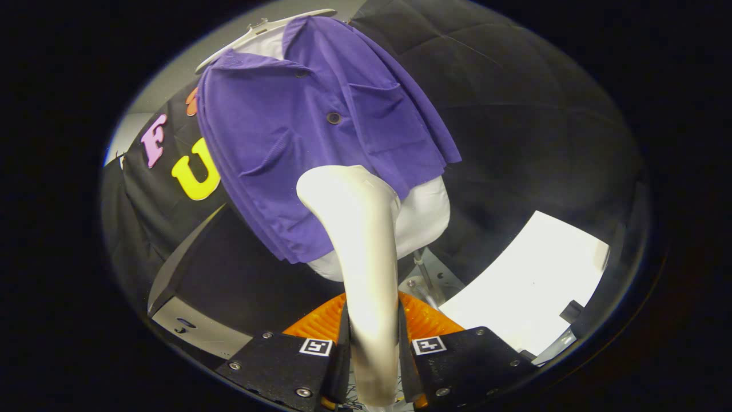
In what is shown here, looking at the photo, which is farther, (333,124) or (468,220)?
(468,220)

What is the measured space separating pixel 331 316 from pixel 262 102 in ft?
1.169

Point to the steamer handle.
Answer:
(366, 269)

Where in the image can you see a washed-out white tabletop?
[532, 286]

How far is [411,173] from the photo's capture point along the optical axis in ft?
1.089

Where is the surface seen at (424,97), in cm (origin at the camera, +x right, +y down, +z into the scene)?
(10.6, -26.5, 29.4)

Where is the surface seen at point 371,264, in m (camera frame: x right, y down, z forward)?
(0.000, 0.036, 0.112)

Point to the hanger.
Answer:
(257, 28)

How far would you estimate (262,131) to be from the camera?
24.8 cm

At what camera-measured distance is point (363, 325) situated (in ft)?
0.318

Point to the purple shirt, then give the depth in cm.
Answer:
[303,143], 27.6 cm

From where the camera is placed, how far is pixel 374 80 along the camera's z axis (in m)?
0.253

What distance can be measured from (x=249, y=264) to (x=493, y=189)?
3.045 feet

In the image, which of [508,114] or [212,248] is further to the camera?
[508,114]

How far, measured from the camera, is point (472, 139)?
0.649m

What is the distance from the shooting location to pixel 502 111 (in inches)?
17.19

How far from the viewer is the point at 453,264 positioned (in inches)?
51.89

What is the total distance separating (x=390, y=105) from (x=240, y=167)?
0.931ft

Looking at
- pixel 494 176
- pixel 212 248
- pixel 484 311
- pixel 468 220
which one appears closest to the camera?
pixel 212 248

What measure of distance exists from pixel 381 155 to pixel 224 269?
36.8 centimetres

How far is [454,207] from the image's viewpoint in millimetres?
1023
